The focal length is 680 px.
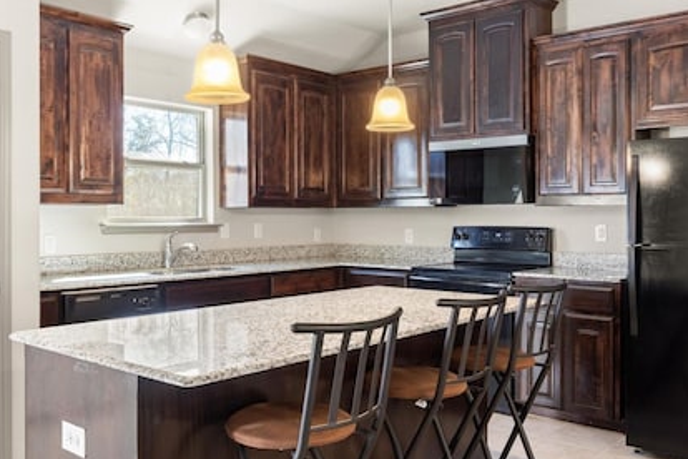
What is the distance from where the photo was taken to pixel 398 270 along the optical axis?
4.90m

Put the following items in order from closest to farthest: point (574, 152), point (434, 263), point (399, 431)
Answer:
1. point (399, 431)
2. point (574, 152)
3. point (434, 263)

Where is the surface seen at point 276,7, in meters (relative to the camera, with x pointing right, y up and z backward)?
(-0.48, 1.58, -4.83)

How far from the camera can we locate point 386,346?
6.36ft

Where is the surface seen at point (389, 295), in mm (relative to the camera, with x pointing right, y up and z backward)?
(205, -295, -3090)

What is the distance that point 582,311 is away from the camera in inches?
159

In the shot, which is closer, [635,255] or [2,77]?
[2,77]

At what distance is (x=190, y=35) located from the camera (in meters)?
4.66

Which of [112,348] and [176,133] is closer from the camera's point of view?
[112,348]

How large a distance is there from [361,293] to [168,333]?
3.89 ft

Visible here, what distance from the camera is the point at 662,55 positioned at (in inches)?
158

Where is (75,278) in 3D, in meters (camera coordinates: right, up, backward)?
(-1.52, -0.28, -3.84)

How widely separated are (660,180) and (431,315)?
1.78m

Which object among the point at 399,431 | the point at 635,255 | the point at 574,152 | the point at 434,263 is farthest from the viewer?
the point at 434,263

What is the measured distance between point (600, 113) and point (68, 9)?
3.31m

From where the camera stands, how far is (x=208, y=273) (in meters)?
4.30

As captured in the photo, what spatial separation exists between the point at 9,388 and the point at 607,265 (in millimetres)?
3591

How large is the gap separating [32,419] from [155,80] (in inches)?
121

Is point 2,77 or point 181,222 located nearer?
point 2,77

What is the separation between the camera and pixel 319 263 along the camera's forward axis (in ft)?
17.5

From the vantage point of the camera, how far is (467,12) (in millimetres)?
4726

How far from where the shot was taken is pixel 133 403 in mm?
1772

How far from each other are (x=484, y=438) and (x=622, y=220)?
2246mm
